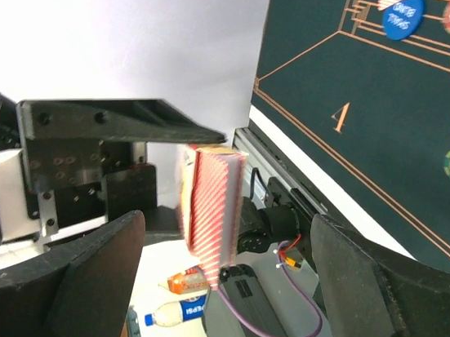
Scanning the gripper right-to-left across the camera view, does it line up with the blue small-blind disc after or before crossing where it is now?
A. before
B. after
A.
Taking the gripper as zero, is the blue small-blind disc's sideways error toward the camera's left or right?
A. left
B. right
B.
